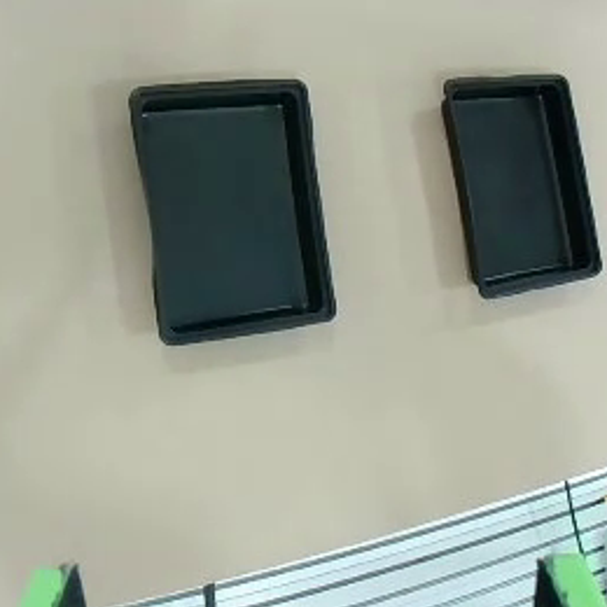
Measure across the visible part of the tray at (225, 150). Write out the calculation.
Physical span ≈ 12.9 cm
Edge pixels: (151, 217), (317, 195)
Span in the image = √((317 - 151)² + (217 - 195)²) = 167 px
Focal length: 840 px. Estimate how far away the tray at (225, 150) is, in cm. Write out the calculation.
Distance from the camera = focal length · physical span / span in the image = 840 · 12.9 / 167 = 64.9 cm
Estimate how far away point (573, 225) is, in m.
0.76
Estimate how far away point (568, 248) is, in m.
0.77
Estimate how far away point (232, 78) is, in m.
0.65
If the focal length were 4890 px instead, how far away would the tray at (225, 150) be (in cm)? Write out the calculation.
Distance from the camera = focal length · physical span / span in the image = 4890 · 12.9 / 167 = 377.7 cm
